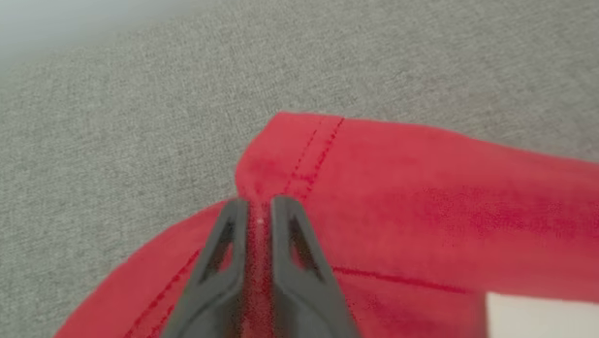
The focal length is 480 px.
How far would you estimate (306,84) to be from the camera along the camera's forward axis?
17.0 centimetres

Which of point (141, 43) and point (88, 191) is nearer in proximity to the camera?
point (88, 191)

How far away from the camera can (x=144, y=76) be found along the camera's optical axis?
174mm

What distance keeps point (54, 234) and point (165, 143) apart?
0.151 feet

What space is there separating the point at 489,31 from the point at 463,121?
0.05 m

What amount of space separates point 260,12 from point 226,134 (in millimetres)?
65

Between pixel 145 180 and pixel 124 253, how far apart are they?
26mm

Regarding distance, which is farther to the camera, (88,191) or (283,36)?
(283,36)

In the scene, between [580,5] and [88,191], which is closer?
[88,191]

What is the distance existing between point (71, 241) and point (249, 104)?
74 mm

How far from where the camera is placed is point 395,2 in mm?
196

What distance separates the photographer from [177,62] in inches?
7.00

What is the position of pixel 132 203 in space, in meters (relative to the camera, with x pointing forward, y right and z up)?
(0.143, -0.053, -0.011)

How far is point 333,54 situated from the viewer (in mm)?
178

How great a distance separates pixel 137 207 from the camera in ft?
0.47

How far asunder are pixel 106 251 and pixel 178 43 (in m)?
0.09

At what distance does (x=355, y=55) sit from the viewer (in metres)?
0.18

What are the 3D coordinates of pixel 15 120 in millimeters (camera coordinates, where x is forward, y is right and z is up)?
(164, -105, 18)

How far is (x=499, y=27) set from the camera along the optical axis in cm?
18.6

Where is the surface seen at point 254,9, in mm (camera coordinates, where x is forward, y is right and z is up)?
(195, -19, 66)

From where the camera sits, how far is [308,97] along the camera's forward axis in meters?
0.17
